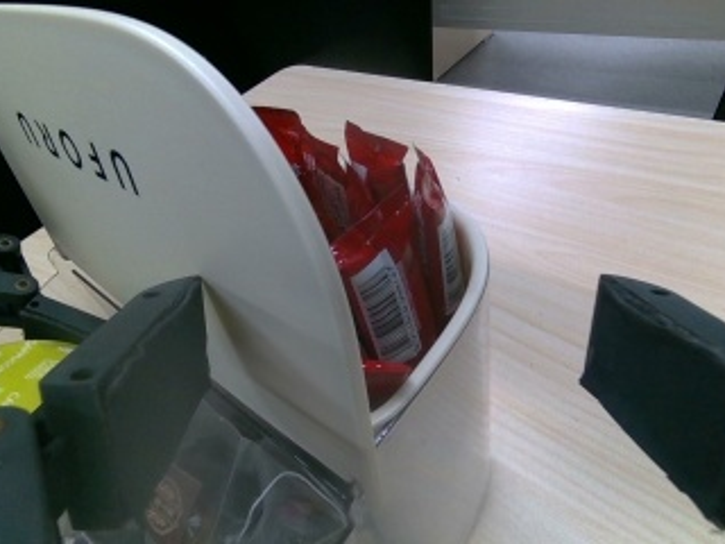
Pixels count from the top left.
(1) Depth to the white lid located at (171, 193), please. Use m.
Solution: 0.074 meters
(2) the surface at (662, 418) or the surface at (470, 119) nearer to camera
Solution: the surface at (662, 418)
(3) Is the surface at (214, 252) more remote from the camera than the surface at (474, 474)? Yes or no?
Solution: no
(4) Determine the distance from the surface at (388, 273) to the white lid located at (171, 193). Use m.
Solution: 0.055 meters
